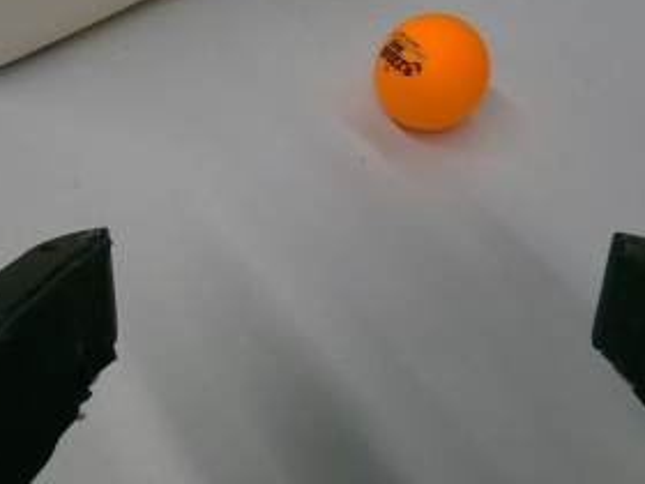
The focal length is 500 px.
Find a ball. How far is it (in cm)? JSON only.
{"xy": [431, 70], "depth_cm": 16.1}
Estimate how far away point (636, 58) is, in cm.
20.6
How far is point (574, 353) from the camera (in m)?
0.144
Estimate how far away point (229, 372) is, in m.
0.146
